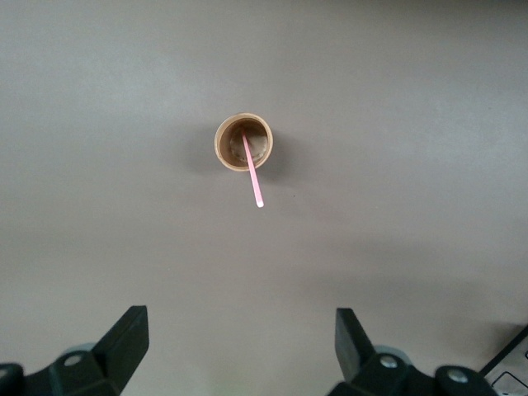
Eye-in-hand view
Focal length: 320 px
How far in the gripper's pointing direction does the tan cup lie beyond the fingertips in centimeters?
41.0 cm
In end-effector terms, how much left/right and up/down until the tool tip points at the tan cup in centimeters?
4.4 cm left / 11.0 cm up
